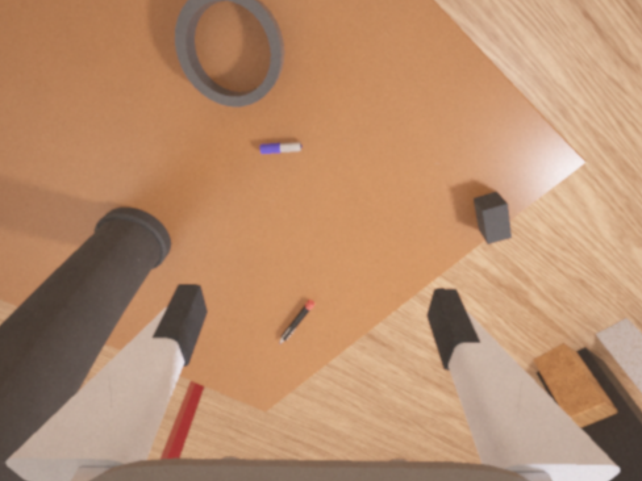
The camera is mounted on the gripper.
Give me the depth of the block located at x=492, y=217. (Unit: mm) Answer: Approx. 382 mm.
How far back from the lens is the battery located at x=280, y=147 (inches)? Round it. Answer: Approx. 14 in.
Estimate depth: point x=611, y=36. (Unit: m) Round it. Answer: Approx. 0.98 m.
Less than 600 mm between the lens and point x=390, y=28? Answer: Yes.
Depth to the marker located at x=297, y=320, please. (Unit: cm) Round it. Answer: Approx. 52 cm.
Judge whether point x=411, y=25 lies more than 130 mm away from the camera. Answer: Yes.
